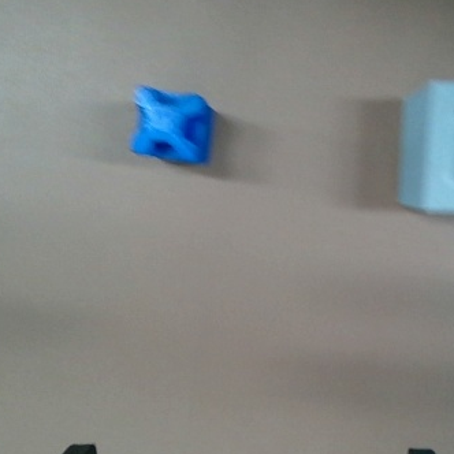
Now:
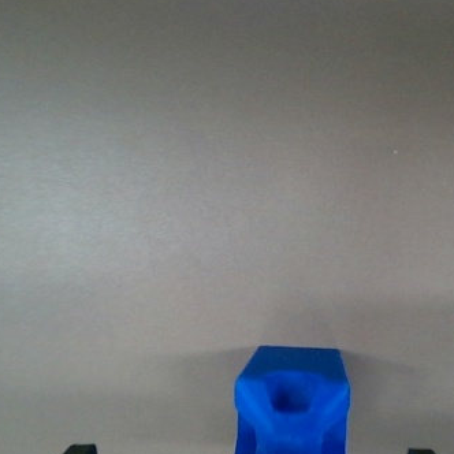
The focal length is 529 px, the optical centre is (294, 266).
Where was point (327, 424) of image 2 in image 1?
[184, 114]
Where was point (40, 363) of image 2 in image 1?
[3, 97]
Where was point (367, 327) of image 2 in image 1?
[230, 94]
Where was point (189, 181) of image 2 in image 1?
out of view
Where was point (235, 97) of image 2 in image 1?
out of view
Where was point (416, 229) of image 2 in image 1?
[267, 30]
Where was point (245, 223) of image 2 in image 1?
[152, 13]
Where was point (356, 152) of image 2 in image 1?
out of view
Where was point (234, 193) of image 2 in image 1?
out of view
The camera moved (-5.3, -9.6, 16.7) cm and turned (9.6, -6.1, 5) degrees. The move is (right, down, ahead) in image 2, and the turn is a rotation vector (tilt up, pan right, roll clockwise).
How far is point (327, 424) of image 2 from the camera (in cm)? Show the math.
Match in image 1: (184, 114)
Lens distortion: small
With the camera's turn undone = (184, 114) rotated by (-9.6, 6.1, -5) degrees = (236, 215)
Parallax in y = 215 - 424 = -209 px
Pixels from centre = 215 - 266 = -51 px
Depth = (focal length * move down - pixels from centre * move ahead) / parallax = (529 * (-9.6) - (-51) * 16.7) / (-209) = (-5078.4 - (-851.7)) / (-209) = -4226.7 / (-209) = 20.2 cm
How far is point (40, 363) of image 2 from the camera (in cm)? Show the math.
Match in image 1: (3, 97)
Lens distortion: small
With the camera's turn undone = (3, 97) rotated by (-9.6, 6.1, -5) degrees = (72, 218)
Parallax in y = 218 - 363 = -145 px
Pixels from centre = 218 - 266 = -48 px
Depth = (focal length * move down - pixels from centre * move ahead) / parallax = (529 * (-9.6) - (-48) * 16.7) / (-145) = (-5078.4 - (-801.6)) / (-145) = -4276.8 / (-145) = 29.5 cm
